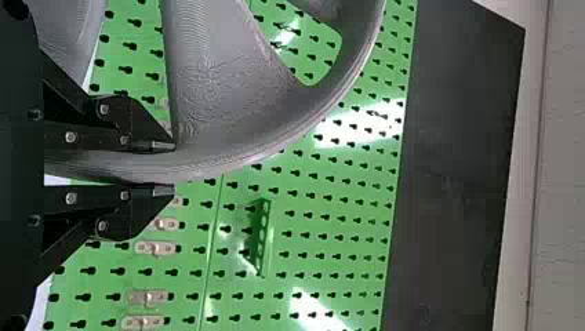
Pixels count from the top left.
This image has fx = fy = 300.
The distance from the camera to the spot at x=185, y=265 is 0.629 m.
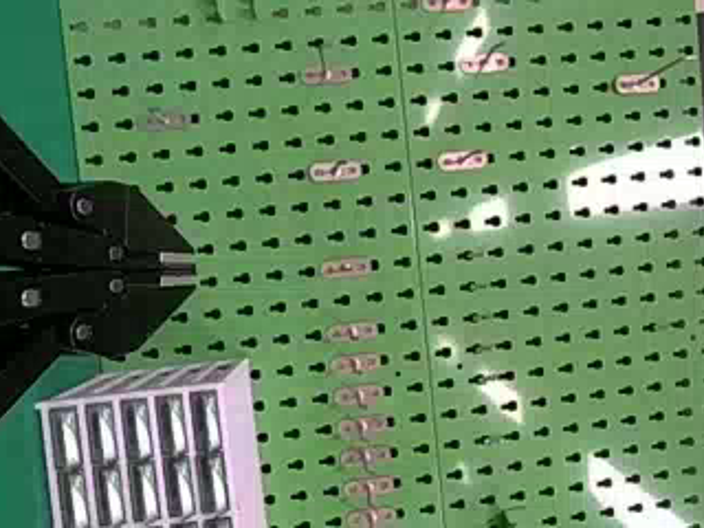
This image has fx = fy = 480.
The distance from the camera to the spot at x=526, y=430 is 0.744 m.
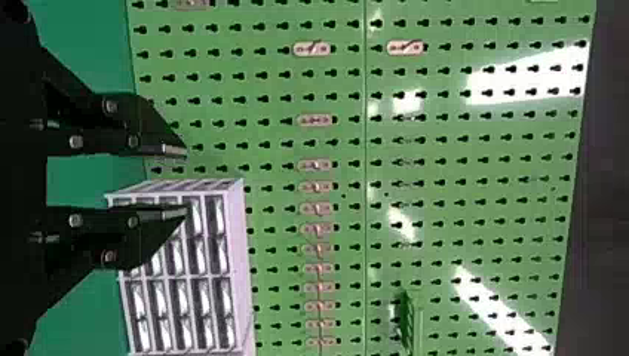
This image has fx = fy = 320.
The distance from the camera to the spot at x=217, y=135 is 0.705 m.
